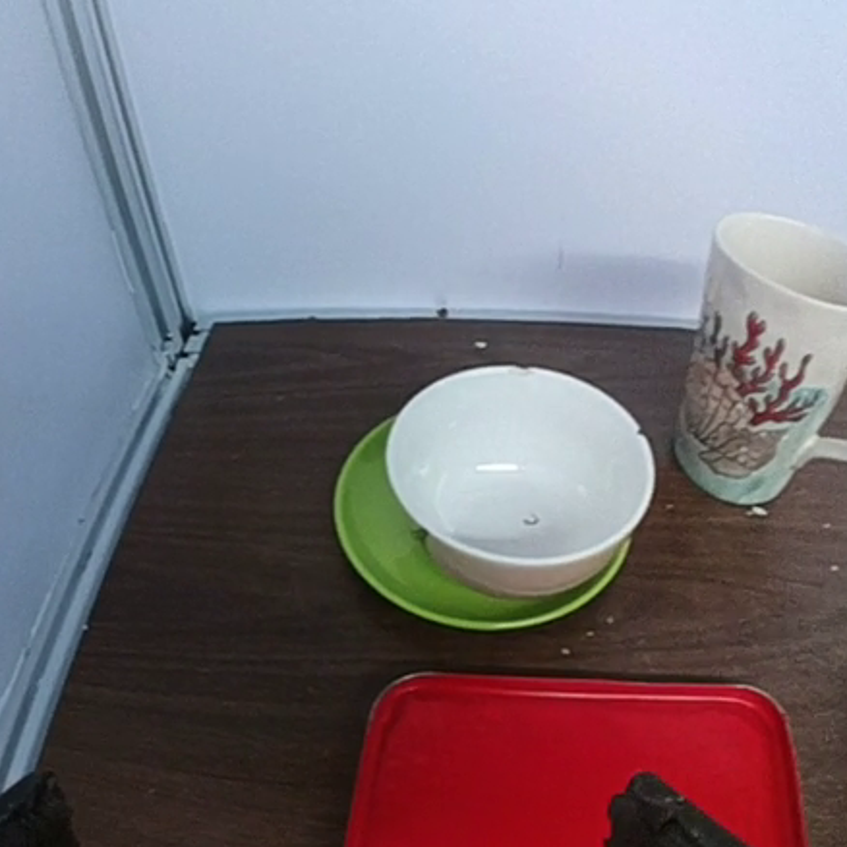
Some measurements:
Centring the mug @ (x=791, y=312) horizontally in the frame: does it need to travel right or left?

left

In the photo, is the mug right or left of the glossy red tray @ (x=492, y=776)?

right

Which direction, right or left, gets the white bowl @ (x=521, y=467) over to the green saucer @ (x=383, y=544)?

left

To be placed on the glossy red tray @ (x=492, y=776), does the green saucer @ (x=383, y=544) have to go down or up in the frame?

down

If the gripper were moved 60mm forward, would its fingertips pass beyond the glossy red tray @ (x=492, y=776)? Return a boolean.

false

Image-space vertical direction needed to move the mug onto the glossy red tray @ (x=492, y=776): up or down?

down

